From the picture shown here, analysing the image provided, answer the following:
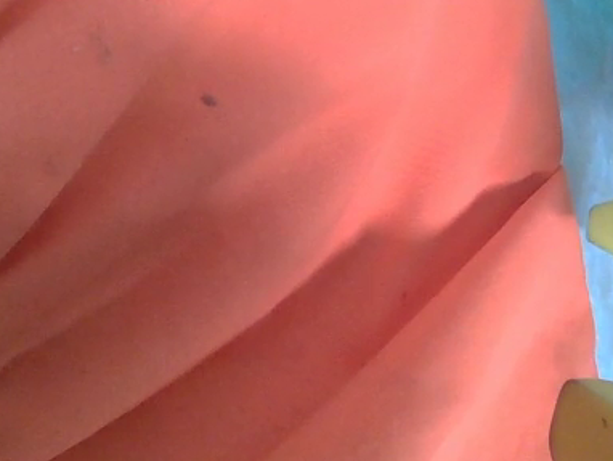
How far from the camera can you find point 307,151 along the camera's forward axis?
138 mm

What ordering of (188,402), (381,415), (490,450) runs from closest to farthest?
(188,402) → (381,415) → (490,450)

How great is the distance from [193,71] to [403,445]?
89 millimetres

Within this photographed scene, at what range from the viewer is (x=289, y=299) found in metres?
0.133

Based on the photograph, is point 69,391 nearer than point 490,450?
Yes

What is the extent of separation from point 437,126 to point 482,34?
1.53 inches

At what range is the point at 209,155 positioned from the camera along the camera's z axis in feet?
0.392

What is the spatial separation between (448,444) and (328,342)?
0.131 ft

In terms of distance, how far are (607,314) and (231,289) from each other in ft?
0.899

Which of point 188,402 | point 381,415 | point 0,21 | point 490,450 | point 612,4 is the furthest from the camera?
point 612,4

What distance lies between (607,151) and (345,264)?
272 millimetres

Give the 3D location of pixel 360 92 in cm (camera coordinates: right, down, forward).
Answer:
(1.3, -3.3, 15.2)

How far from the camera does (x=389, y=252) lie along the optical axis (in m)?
0.161

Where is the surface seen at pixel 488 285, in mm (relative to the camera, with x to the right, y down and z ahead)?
(49, 14, 177)

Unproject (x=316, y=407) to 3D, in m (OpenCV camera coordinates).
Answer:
(0.002, 0.036, 0.134)

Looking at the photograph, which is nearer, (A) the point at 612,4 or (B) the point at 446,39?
(B) the point at 446,39

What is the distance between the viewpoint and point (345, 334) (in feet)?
0.473

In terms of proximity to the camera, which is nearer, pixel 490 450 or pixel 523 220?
pixel 490 450

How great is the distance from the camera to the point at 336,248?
0.476ft

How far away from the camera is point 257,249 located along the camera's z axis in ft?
0.413

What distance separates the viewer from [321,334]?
0.139m

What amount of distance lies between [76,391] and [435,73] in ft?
0.414

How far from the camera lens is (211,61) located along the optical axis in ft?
0.391
